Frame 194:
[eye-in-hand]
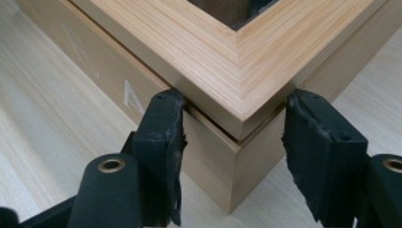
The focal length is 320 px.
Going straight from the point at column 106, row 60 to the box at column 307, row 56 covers ninety-four millimetres.
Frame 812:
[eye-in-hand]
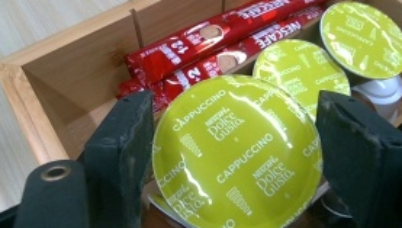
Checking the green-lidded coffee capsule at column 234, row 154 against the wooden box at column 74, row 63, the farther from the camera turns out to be the wooden box.
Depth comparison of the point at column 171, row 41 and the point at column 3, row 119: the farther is the point at column 3, row 119.
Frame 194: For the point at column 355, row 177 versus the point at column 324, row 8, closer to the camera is the point at column 355, row 177.
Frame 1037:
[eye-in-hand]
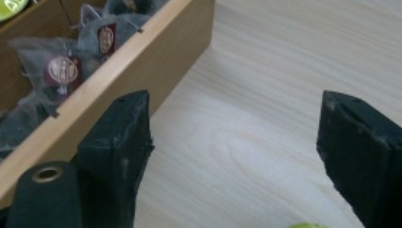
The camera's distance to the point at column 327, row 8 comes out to three hundred twenty-four millimetres.
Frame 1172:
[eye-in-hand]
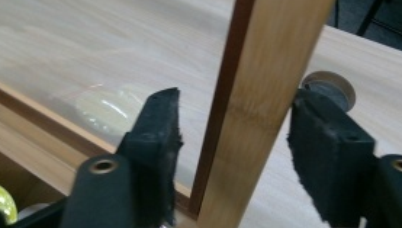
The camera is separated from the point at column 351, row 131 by seventy-one millimetres.
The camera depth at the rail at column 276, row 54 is eighty-five millimetres.
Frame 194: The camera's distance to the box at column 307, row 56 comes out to eighty-seven millimetres.
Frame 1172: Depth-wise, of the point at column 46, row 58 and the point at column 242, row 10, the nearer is the point at column 242, row 10.
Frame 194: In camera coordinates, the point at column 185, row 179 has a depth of one hundred seventy-one millimetres.
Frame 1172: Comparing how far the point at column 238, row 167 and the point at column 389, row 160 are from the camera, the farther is the point at column 238, row 167.
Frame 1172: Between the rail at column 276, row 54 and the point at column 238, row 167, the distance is forty-eight millimetres.
